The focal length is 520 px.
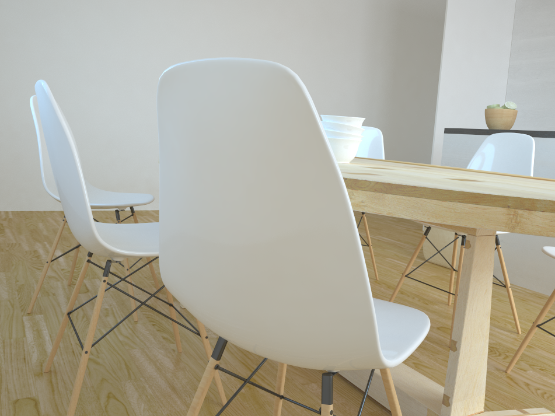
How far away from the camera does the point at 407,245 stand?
4.18 meters

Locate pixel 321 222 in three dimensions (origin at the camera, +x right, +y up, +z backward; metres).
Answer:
(0.06, -0.02, -0.68)

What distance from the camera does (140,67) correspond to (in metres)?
4.71

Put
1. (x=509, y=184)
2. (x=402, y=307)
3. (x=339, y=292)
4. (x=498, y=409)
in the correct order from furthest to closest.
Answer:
(x=498, y=409)
(x=509, y=184)
(x=402, y=307)
(x=339, y=292)

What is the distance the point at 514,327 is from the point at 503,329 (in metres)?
0.07

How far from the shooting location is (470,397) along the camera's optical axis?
141 cm

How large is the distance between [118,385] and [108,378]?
0.06 meters

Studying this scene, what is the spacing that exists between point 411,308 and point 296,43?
4.85 metres

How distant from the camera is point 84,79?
4493mm

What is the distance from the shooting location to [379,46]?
19.8 feet

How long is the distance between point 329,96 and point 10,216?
3.44m

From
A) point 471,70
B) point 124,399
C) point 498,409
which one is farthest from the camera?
point 471,70

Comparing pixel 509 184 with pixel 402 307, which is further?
pixel 509 184

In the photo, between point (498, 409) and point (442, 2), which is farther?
point (442, 2)

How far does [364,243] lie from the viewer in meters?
4.14

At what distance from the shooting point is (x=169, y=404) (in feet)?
5.08

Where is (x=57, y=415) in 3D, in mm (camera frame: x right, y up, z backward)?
(-597, -563, -1449)

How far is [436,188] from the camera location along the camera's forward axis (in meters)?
0.98

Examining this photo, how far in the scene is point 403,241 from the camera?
434 cm

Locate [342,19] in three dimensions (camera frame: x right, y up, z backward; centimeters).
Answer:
(74, 213, -572)

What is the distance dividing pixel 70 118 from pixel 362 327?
14.3 ft

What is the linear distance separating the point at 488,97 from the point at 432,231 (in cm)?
225

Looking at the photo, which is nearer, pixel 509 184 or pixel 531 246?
pixel 509 184
